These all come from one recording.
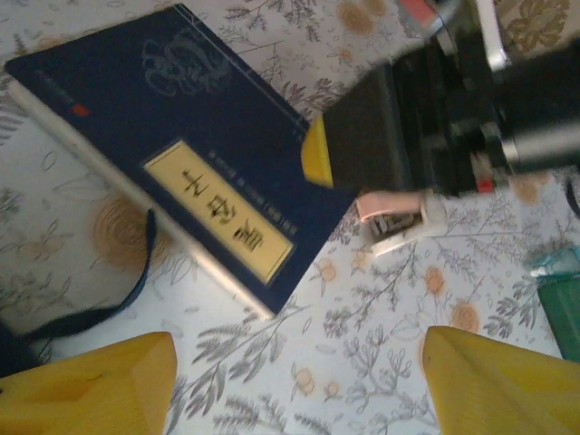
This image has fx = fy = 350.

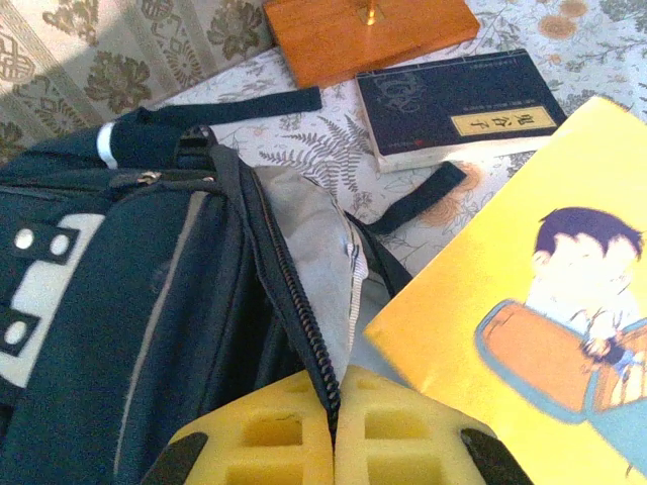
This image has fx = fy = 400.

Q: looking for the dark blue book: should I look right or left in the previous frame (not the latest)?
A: Left.
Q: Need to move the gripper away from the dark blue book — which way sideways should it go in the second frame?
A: Left.
